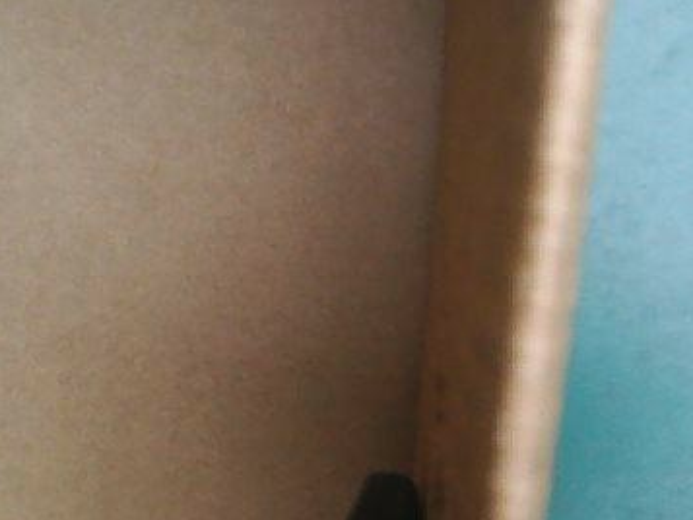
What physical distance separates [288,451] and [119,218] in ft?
0.143

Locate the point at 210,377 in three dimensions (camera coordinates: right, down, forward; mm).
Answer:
(-21, 18, 149)

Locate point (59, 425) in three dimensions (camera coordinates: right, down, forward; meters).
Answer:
(-0.044, 0.026, 0.152)

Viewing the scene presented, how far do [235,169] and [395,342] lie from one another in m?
0.035

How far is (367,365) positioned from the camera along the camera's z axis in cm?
14.7

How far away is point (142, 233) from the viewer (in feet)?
0.479

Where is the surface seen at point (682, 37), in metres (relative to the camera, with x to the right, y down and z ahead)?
(0.050, -0.033, 0.140)

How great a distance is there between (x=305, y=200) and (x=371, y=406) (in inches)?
1.31

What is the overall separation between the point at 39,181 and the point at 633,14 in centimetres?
9.1

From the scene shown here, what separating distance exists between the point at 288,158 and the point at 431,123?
0.022 metres

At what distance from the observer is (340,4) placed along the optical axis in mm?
138

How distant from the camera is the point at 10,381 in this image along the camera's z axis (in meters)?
0.152

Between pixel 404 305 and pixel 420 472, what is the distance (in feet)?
0.087

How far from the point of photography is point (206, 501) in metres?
0.153

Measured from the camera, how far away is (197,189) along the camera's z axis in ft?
0.472

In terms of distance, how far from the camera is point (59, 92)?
144mm

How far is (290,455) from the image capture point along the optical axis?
150 millimetres

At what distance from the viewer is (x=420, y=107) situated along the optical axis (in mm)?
139
